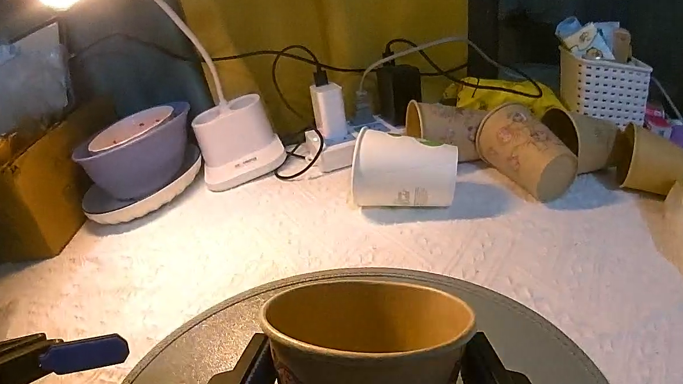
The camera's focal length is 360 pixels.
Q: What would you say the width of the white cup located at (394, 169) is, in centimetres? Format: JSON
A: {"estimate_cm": 5.7}
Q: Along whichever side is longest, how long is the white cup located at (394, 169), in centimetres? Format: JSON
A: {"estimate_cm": 8.3}
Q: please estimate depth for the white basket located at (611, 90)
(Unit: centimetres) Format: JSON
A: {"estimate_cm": 30.6}
